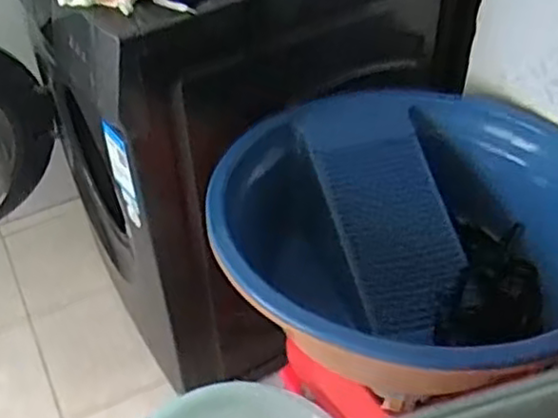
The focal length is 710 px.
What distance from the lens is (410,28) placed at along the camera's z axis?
1.110m

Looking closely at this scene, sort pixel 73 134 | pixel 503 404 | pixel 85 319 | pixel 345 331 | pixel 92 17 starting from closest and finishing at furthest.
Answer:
pixel 503 404 → pixel 345 331 → pixel 92 17 → pixel 73 134 → pixel 85 319

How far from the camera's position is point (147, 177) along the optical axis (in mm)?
1019

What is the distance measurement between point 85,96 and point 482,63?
22.08 inches

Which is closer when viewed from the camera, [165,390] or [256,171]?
[256,171]

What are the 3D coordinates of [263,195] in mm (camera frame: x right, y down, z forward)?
(-22, -18, 979)

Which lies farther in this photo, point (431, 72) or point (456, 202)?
point (431, 72)

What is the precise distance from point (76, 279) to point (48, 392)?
1.456 ft

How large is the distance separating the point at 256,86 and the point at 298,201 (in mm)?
191

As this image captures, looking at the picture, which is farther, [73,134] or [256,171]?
[73,134]

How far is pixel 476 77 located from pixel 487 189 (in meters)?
0.160

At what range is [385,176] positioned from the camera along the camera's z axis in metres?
1.006

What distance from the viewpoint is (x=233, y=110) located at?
1.108 metres

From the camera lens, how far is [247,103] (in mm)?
1087

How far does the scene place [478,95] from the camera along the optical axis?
3.448 feet

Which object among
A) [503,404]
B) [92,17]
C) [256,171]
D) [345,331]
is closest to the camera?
[503,404]

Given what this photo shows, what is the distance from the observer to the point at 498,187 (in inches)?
40.60

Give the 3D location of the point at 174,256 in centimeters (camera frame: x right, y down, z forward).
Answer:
(-16.7, 7.6, 112.3)

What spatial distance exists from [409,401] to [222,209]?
0.325 m

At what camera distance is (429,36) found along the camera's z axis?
112.0cm

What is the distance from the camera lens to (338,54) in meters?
1.089

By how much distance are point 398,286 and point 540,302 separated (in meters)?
0.186

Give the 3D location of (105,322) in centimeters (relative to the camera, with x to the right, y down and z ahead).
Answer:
(-42.2, 27.7, 169.3)
